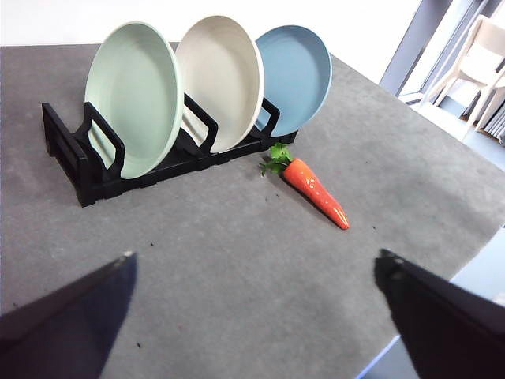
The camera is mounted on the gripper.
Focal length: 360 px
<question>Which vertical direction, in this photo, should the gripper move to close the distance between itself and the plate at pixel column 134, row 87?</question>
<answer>Up</answer>
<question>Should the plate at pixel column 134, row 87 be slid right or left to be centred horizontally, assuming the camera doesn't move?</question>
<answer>Right</answer>
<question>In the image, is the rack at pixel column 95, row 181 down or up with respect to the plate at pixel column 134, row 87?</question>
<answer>Down</answer>
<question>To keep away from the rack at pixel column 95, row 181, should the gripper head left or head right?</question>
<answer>Right</answer>
